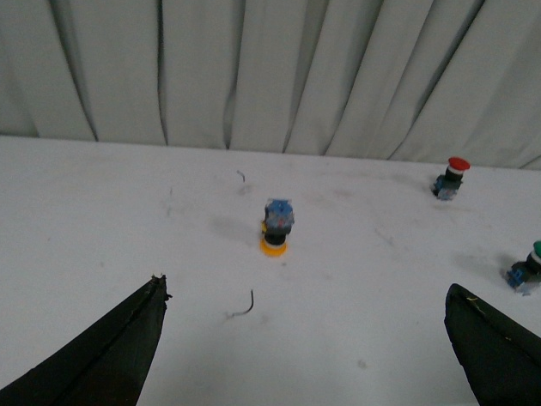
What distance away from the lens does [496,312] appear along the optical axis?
8.4 centimetres

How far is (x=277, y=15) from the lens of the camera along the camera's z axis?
1.632ft

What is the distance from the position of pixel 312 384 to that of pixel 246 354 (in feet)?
0.242

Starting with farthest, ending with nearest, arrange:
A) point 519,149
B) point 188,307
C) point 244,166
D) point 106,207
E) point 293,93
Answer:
point 519,149 > point 244,166 > point 293,93 > point 106,207 > point 188,307

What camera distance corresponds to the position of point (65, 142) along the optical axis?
620 mm

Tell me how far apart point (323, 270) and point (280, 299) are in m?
0.080

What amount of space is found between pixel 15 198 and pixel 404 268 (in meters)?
0.574

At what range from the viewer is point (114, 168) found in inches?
22.87

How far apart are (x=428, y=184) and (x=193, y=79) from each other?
0.485 metres

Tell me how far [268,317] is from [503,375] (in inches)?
13.28

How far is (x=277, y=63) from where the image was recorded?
1.793 feet

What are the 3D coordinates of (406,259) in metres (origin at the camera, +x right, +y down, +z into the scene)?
(0.202, 0.084, 0.506)

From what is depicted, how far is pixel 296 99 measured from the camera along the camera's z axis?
0.607m

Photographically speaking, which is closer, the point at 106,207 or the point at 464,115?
the point at 106,207

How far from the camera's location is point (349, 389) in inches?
13.46

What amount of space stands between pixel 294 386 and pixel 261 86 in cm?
44.7

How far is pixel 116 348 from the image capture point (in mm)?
73

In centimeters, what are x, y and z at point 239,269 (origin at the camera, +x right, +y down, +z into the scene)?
(-4.1, 8.7, 44.6)

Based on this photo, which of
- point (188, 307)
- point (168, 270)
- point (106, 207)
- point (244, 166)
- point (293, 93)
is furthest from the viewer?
point (244, 166)

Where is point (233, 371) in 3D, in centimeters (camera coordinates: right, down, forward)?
(-3.8, 16.9, 34.1)

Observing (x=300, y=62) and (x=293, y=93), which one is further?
(x=293, y=93)

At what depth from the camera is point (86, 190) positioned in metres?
0.527
